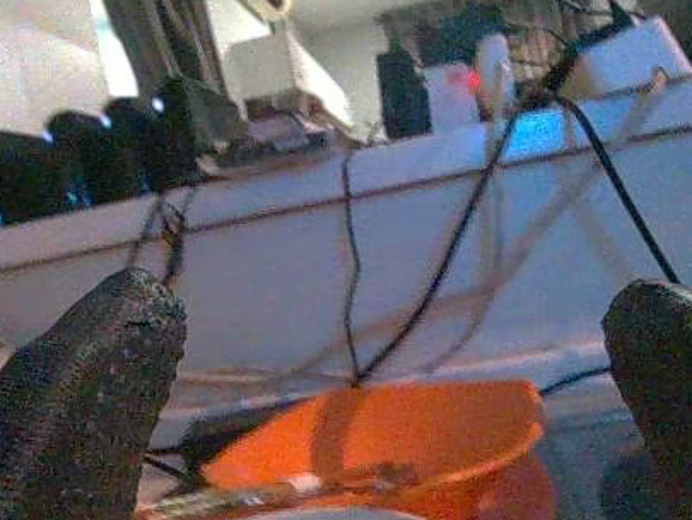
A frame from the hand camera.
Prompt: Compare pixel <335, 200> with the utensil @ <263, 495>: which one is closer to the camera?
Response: the utensil @ <263, 495>

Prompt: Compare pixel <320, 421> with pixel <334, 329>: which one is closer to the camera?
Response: pixel <320, 421>

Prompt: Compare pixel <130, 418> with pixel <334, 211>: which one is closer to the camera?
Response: pixel <130, 418>

